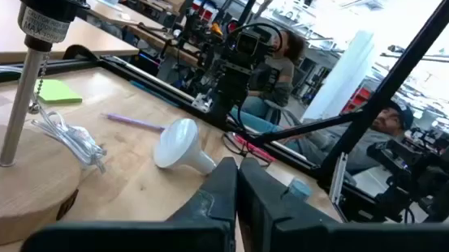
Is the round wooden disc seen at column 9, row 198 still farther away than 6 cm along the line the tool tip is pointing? Yes.
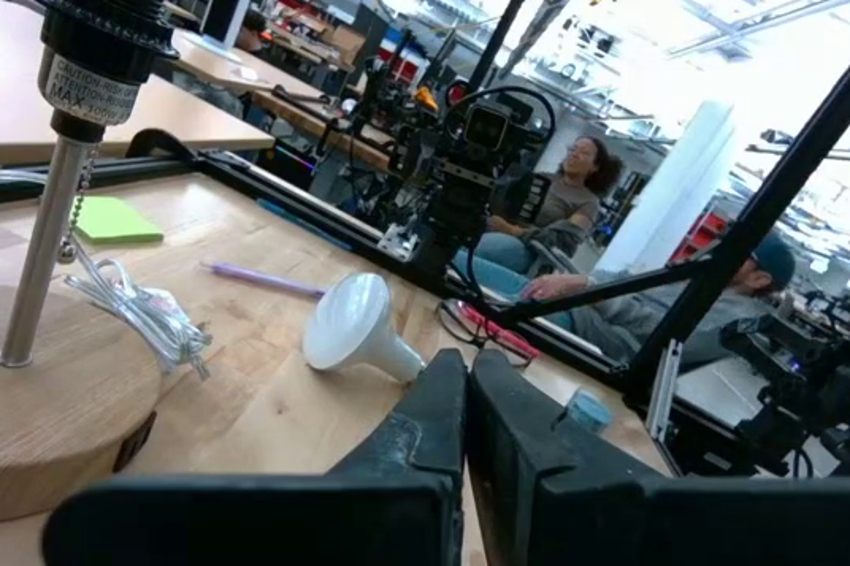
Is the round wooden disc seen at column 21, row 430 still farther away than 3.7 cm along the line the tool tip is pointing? Yes.
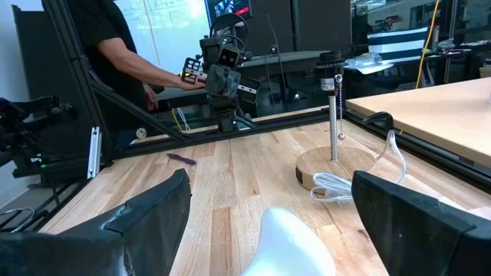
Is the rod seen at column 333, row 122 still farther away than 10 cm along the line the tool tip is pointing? Yes.
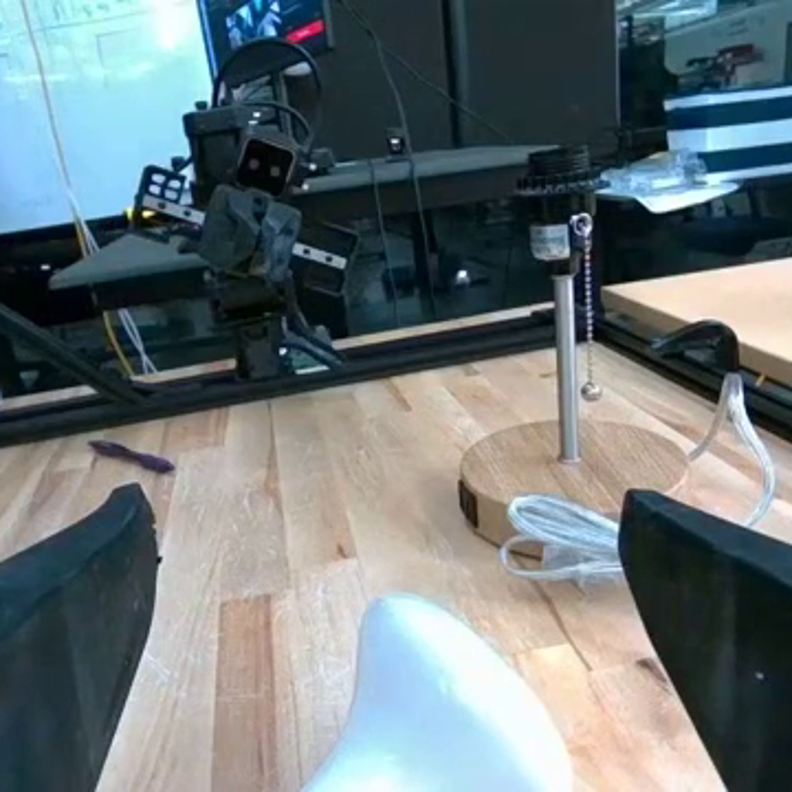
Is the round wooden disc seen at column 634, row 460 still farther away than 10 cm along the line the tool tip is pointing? Yes.
